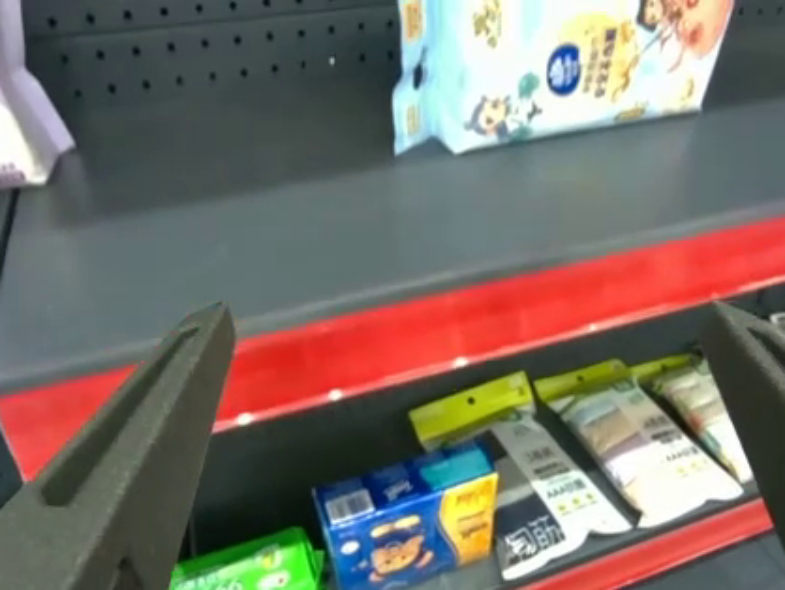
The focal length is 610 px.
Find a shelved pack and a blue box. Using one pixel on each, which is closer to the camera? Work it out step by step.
Shelved pack: pixel (558, 510), depth ≈ 64.6 cm
Blue box: pixel (402, 515), depth ≈ 53.9 cm
Compare the depths: 53.9 < 64.6
Answer: blue box
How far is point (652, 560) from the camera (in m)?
0.681
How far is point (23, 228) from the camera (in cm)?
35.4
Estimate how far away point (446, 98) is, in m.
0.401
